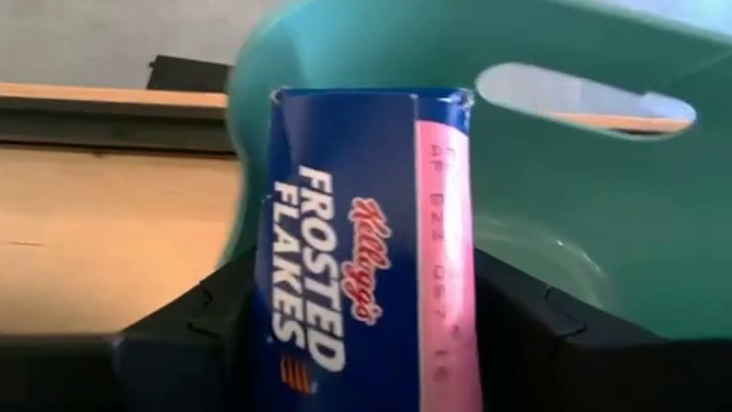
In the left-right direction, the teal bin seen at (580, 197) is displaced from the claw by 3 in to the right.
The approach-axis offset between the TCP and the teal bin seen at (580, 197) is 2 in.
